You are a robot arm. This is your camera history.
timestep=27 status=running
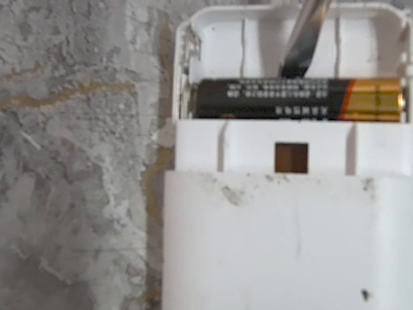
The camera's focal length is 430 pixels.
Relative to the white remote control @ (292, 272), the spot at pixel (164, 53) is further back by 2.8 cm.
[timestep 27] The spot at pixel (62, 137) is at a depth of 11.4 cm.
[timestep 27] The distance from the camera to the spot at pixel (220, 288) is 8.5 cm.
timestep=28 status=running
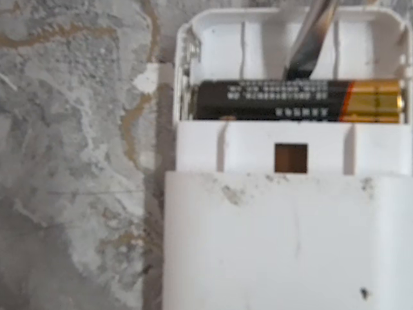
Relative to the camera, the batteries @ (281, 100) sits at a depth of 9.0 cm.
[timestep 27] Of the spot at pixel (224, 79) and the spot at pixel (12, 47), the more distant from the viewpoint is the spot at pixel (12, 47).
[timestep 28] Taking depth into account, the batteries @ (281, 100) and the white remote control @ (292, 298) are 3.7 cm apart.
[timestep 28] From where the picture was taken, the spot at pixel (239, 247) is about 8.5 cm away.
